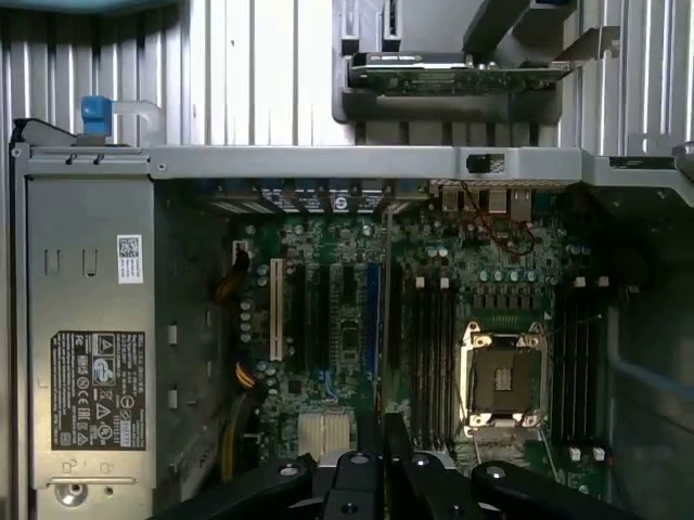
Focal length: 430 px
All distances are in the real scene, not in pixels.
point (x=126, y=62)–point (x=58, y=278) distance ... 25.5 centimeters
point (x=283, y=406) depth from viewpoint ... 37.6 centimeters
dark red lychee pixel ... no dark red lychee in view
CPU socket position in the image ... (x=502, y=378)
